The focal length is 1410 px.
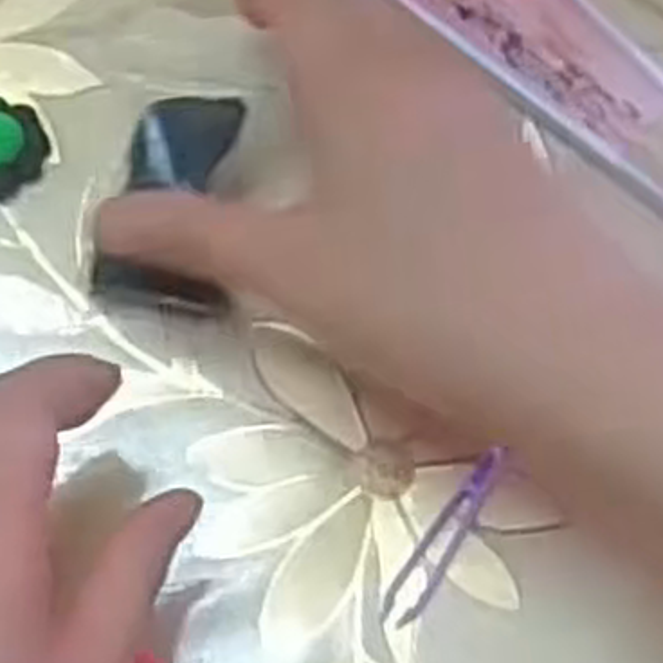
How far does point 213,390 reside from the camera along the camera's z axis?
0.408 meters

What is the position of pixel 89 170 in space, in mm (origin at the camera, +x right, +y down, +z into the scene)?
(-75, -50, 432)

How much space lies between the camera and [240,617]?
0.386 meters

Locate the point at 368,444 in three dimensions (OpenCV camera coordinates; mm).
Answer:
(10, 32, 406)

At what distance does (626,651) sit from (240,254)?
149 millimetres

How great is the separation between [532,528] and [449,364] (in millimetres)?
78

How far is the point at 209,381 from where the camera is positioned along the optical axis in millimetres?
409

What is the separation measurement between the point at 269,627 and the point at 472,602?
2.21 inches

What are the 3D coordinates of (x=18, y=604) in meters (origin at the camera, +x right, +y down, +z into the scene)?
(-0.062, 0.054, 0.279)

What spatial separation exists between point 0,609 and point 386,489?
149mm

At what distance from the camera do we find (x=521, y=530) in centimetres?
40.0

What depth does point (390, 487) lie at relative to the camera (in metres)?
0.402

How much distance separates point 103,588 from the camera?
12.27 inches

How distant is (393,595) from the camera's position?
39.2 centimetres

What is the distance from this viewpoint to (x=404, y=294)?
0.347 m

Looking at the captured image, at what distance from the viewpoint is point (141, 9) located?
1.469 ft
